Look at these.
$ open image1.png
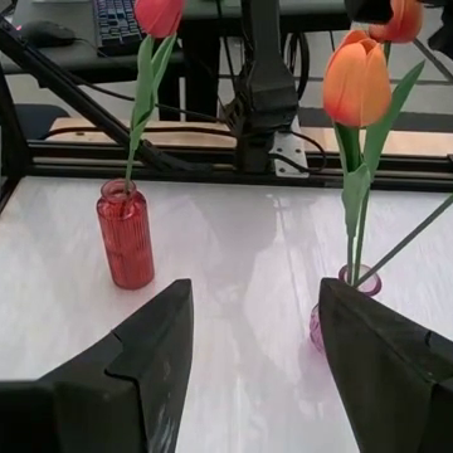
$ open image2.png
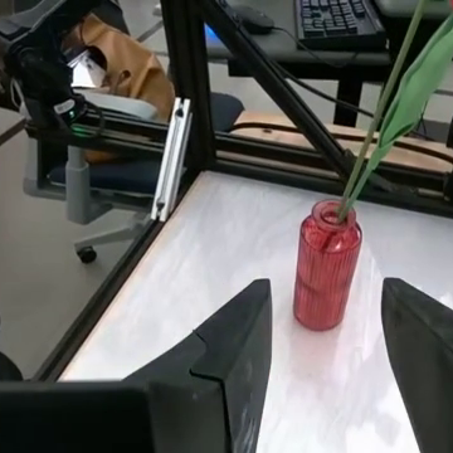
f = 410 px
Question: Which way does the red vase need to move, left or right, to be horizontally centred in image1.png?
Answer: Right.

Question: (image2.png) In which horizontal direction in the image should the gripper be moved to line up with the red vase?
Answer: Right.

